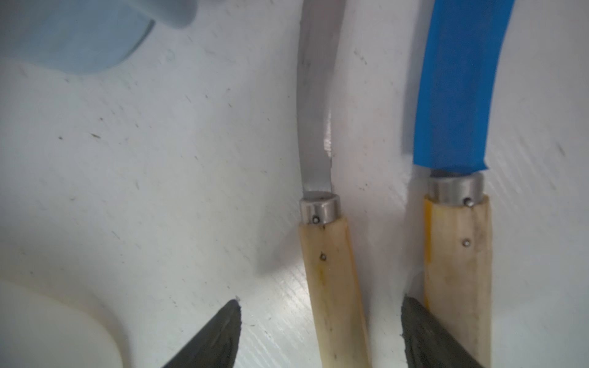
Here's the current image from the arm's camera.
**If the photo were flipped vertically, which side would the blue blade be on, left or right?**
right

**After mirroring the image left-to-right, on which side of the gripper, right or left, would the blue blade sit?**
left

